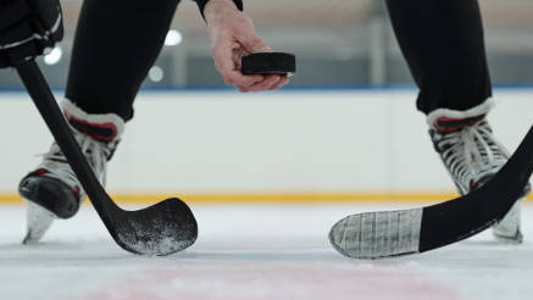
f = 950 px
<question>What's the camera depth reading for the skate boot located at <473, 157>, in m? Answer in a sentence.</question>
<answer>From the look of it, the skate boot located at <473, 157> is 1.62 meters from the camera.</answer>
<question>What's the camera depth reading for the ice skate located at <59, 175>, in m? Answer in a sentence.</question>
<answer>From the look of it, the ice skate located at <59, 175> is 1.61 meters from the camera.</answer>
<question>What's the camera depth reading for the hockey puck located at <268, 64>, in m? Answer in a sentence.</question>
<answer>From the look of it, the hockey puck located at <268, 64> is 1.37 meters from the camera.</answer>
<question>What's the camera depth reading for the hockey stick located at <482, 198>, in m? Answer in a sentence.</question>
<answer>From the look of it, the hockey stick located at <482, 198> is 1.31 meters from the camera.</answer>
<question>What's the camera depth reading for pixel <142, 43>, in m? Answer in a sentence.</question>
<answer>From the look of it, pixel <142, 43> is 1.74 meters from the camera.</answer>
